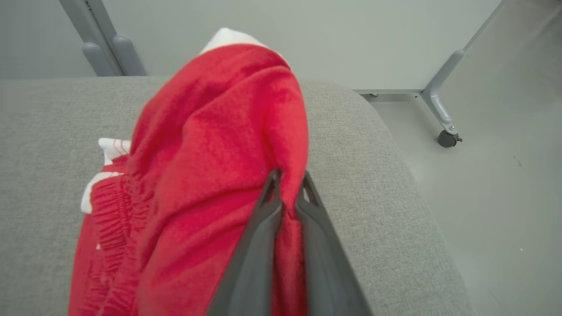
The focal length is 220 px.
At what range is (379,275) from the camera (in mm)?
150

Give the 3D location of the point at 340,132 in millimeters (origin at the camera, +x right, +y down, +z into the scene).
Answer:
(59, -26, 216)

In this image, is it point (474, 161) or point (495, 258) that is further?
point (474, 161)

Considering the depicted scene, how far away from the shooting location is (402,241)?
0.17 m

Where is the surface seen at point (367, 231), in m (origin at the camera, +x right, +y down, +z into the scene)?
(0.066, 0.057, 0.166)

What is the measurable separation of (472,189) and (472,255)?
20.0 centimetres

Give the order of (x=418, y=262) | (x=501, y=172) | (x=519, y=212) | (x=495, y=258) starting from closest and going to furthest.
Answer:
(x=418, y=262), (x=495, y=258), (x=519, y=212), (x=501, y=172)

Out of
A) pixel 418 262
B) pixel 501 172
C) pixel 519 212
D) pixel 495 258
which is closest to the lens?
pixel 418 262

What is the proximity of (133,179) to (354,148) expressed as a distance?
0.18m

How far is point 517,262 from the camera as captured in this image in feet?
1.67

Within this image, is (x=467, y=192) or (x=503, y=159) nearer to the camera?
(x=467, y=192)

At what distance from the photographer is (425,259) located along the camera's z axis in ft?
0.54

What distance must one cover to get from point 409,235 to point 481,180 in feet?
2.22

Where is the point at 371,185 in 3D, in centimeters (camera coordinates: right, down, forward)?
(8.0, 2.4, 19.1)

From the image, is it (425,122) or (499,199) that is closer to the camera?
(499,199)

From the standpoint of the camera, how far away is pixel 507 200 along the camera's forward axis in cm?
60.4

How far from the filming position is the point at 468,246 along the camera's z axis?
0.52 meters

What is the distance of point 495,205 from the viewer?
590 mm

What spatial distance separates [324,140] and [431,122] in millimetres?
729

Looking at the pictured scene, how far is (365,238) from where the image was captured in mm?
163

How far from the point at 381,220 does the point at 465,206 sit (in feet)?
1.95

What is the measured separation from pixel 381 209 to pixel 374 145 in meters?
0.07

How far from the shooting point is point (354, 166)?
19.8 cm
